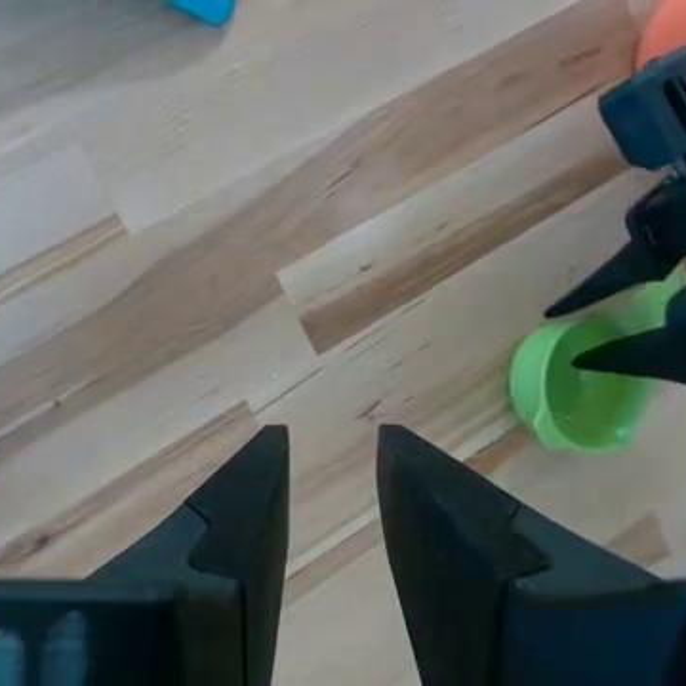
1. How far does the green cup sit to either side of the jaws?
About 135 mm to the right, I think.
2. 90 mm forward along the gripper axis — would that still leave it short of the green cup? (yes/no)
yes
